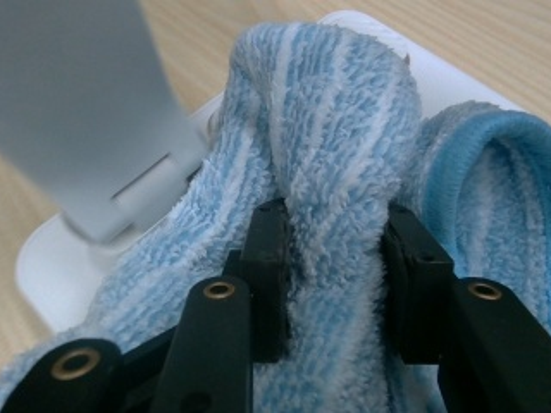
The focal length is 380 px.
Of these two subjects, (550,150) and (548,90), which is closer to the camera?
(550,150)

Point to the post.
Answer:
[61, 110]

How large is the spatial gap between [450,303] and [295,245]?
0.117 feet

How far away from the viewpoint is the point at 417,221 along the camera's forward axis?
0.277ft

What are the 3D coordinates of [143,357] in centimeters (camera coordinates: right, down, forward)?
(-2.2, 2.5, 6.3)

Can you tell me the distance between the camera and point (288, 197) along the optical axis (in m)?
0.094

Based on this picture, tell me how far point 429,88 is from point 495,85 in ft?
0.128

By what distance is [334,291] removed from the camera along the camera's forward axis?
8.1 cm

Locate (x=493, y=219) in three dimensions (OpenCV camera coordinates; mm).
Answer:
(61, 4, 102)

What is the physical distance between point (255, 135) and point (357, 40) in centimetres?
3.7

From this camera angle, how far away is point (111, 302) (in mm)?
93

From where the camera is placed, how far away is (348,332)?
7.6 centimetres

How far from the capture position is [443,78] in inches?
6.31

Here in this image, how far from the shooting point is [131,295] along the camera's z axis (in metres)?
0.093

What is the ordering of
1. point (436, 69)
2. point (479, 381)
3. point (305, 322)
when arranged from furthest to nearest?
1. point (436, 69)
2. point (305, 322)
3. point (479, 381)

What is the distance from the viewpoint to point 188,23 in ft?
0.645

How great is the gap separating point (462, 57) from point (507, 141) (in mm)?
109

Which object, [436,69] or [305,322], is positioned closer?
[305,322]
